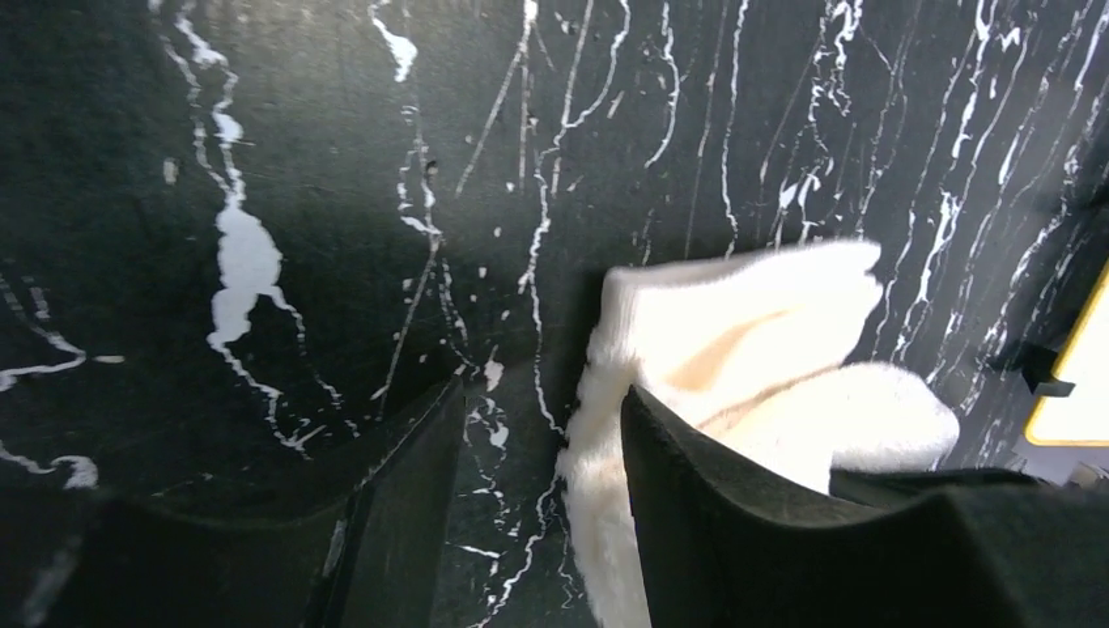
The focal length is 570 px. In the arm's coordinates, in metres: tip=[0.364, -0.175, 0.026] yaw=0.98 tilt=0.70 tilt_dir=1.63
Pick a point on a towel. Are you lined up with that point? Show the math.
Towel: pixel (729, 332)
Spot straight below the gripper: (511, 368)
Offset right in the picture ≈ 0.073 m
Offset up in the picture ≈ -0.004 m
Picture right, in the arm's axes = (cos(yaw), sin(yaw)) = (cos(0.98), sin(0.98)) = (0.557, 0.830)
Picture up, in the arm's axes = (-sin(yaw), cos(yaw)) = (-0.830, 0.557)
Move = offset right * picture right + offset up * picture up = 0.073 * (0.557, 0.830) + (-0.004) * (-0.830, 0.557) = (0.044, 0.058) m
Target = tip + move = (0.364, -0.175) + (0.044, 0.058) = (0.408, -0.117) m
Distance to move = sqrt(0.044^2 + 0.058^2) = 0.073 m
Lined up (within 0.02 m)? 0.073 >= 0.02, so no
